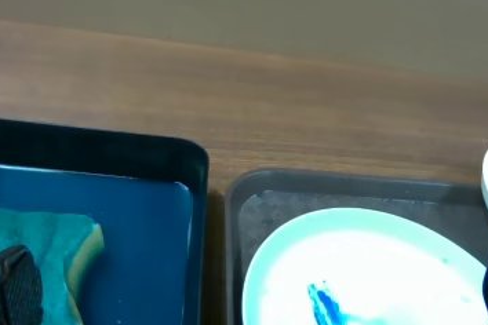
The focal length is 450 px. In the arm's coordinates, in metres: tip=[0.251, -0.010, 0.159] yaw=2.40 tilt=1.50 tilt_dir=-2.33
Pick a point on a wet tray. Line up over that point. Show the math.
Wet tray: pixel (272, 194)
Spot straight below the gripper: below the image
Offset right in the image ≈ 0.037 m
Offset up in the image ≈ 0.218 m
Image right, in the arm's axes = (cos(yaw), sin(yaw)) = (cos(2.40), sin(2.40)) = (-0.737, 0.675)
Image up, in the arm's axes = (-sin(yaw), cos(yaw)) = (-0.675, -0.737)
Move = offset right × image right + offset up × image up = 0.037 × (-0.737, 0.675) + 0.218 × (-0.675, -0.737) = (-0.174, -0.136) m
New position = tip + move = (0.251, -0.010) + (-0.174, -0.136) = (0.077, -0.146) m
Length of the move = √((-0.174)² + (-0.136)²) = 0.221 m
Lined up before the move (within 0.02 m)? 0.221 ≥ 0.02, so no
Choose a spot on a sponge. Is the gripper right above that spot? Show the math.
Sponge: pixel (61, 236)
Spot straight below the gripper: below the image
Offset right in the image ≈ -0.095 m
Offset up in the image ≈ 0.122 m
Image right, in the arm's axes = (cos(yaw), sin(yaw)) = (cos(2.40), sin(2.40)) = (-0.737, 0.675)
Image up, in the arm's axes = (-sin(yaw), cos(yaw)) = (-0.675, -0.737)
Move = offset right × image right + offset up × image up = -0.095 × (-0.737, 0.675) + 0.122 × (-0.675, -0.737) = (-0.012, -0.154) m
New position = tip + move = (0.251, -0.010) + (-0.012, -0.154) = (0.239, -0.164) m
Length of the move = √((-0.012)² + (-0.154)²) = 0.154 m
Lined up (within 0.02 m)? 0.154 ≥ 0.02, so no
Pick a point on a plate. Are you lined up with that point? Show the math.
Plate: pixel (364, 287)
Spot straight below the gripper: below the image
Offset right in the image ≈ 0.099 m
Offset up in the image ≈ 0.134 m
Image right, in the arm's axes = (cos(yaw), sin(yaw)) = (cos(2.40), sin(2.40)) = (-0.737, 0.675)
Image up, in the arm's axes = (-sin(yaw), cos(yaw)) = (-0.675, -0.737)
Move = offset right × image right + offset up × image up = 0.099 × (-0.737, 0.675) + 0.134 × (-0.675, -0.737) = (-0.163, -0.032) m
New position = tip + move = (0.251, -0.010) + (-0.163, -0.032) = (0.088, -0.042) m
Length of the move = √((-0.163)² + (-0.032)²) = 0.166 m
Lined up (within 0.02 m)? 0.166 ≥ 0.02, so no
